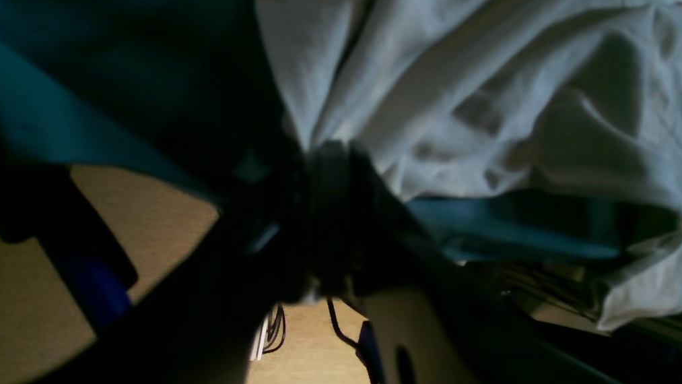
> Please report the distance between the lens and point [317, 370].
A: 699 millimeters
B: 1055 millimeters
B: 1055 millimeters
> Please report the distance between the lens and point [530, 228].
A: 155 millimeters
B: 105 millimeters
C: 341 millimeters
D: 230 millimeters
D: 230 millimeters
> Please report the distance between the lens and point [434, 211].
A: 306 millimeters
B: 195 millimeters
C: 124 millimeters
B: 195 millimeters
> Please report the distance between the lens and point [294, 343].
A: 699 millimeters
B: 336 millimeters
C: 1009 millimeters
D: 485 millimeters
C: 1009 millimeters
> Please report the distance between the lens and point [170, 246].
A: 1672 millimeters
B: 1177 millimeters
C: 828 millimeters
C: 828 millimeters
> Please report the distance between the lens and point [45, 131].
A: 52 millimeters
B: 93 millimeters
C: 29 millimeters
B: 93 millimeters
